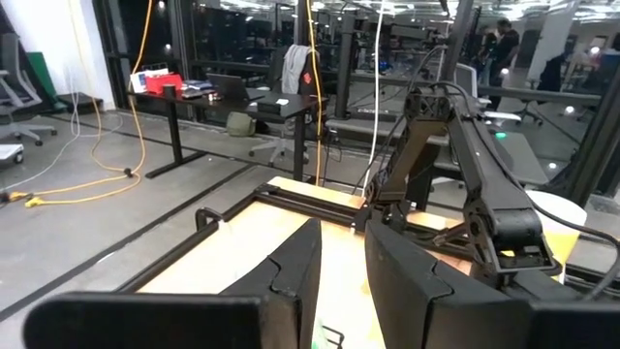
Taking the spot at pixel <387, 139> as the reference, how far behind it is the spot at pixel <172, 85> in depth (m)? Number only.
1.52
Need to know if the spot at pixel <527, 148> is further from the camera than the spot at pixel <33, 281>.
No.
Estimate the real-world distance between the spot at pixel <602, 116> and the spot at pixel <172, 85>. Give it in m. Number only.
2.76
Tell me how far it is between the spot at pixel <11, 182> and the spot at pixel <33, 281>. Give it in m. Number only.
1.57
